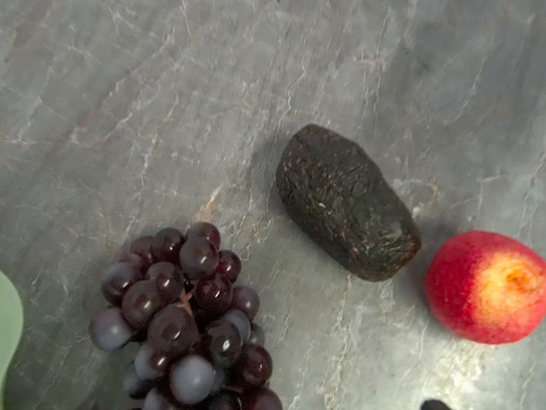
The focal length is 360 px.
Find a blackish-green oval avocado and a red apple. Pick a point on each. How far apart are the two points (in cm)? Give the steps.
Blackish-green oval avocado: at (340, 201), depth ≈ 17.5 cm
Red apple: at (489, 285), depth ≈ 16.0 cm
Offset across the image ≈ 7.2 cm
Depth offset = 17.5 - 16.0 = 1.5 cm
Total distance = √(offset across the image² + depth offset²) = √(7.2² + 1.5²) = 7.4 cm
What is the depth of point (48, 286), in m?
0.211
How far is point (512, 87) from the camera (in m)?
0.238
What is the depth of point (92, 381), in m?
0.197
